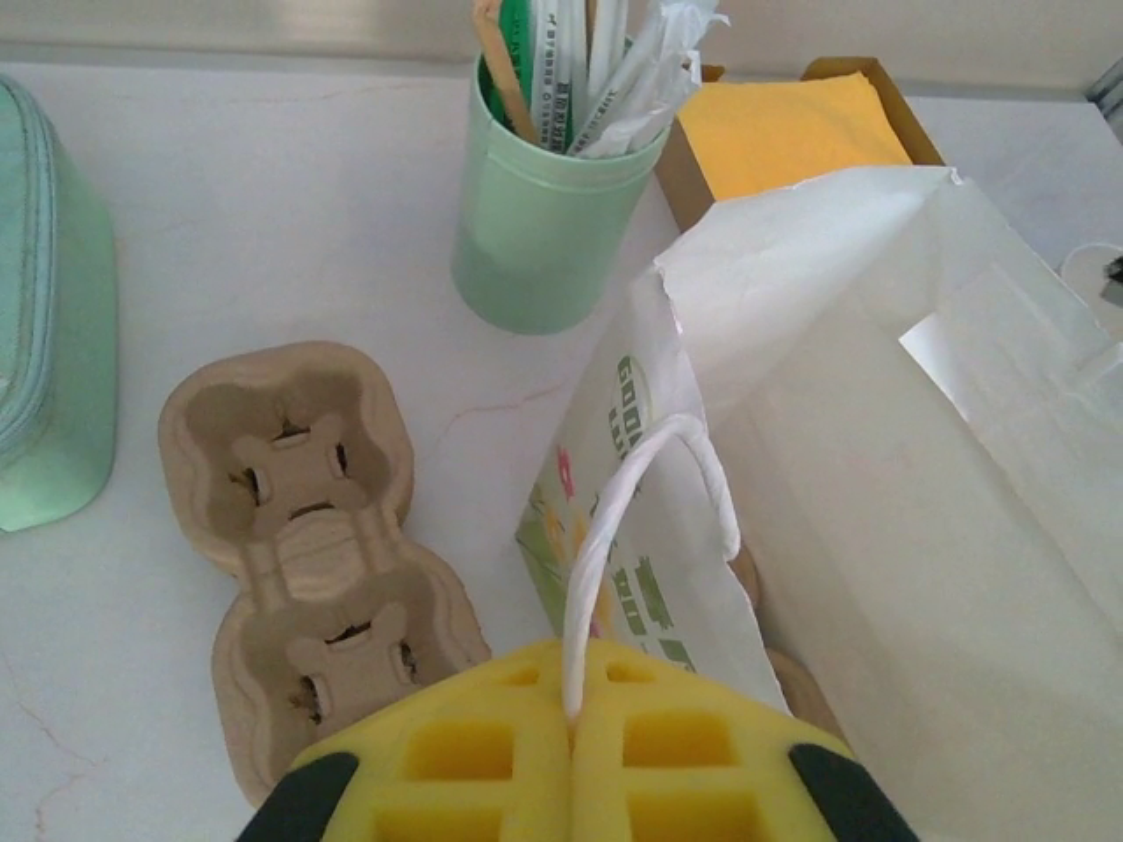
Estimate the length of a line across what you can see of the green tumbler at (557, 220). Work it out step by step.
Real size ≈ 9.5 cm
Edges: (461, 183), (618, 244)
Apparent size = √((618 - 461)² + (244 - 183)²) = 168 px
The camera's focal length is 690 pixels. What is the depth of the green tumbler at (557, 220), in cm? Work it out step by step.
Depth = focal length · real size / apparent size = 690 · 9.5 / 168 = 39.0 cm
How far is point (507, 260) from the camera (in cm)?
39.7
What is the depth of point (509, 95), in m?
0.334
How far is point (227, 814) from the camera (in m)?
0.318
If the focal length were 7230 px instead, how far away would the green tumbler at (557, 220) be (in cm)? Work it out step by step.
Depth = focal length · real size / apparent size = 7230 · 9.5 / 168 = 408.8 cm
